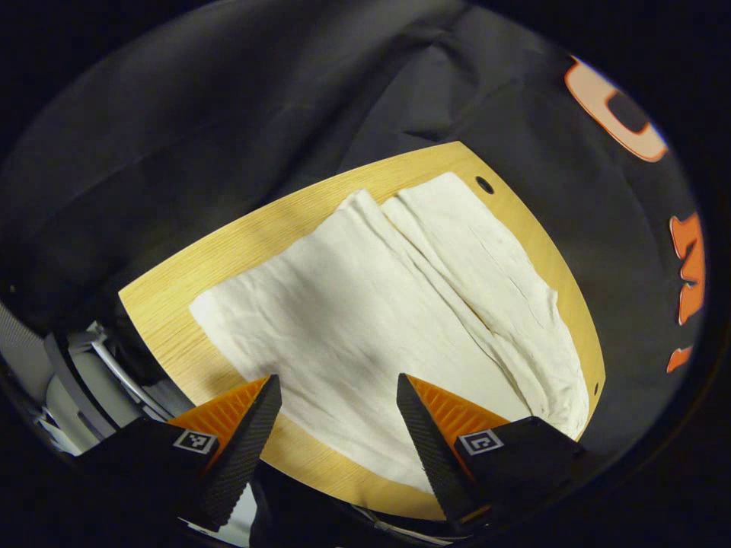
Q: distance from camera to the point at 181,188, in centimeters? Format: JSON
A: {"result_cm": 44.3}
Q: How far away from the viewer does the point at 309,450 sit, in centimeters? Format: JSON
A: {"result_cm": 15.7}
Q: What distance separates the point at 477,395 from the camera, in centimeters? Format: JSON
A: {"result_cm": 24.6}
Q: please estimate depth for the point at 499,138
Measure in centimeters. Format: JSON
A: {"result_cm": 48.2}
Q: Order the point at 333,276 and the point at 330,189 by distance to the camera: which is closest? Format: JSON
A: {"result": "point at 333,276"}
